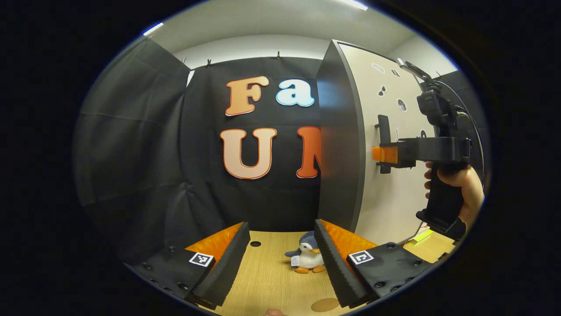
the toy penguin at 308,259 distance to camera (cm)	37.2
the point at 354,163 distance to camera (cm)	29.4
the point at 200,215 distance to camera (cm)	72.1
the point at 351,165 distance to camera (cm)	31.0
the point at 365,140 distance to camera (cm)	26.6
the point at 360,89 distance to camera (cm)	26.5
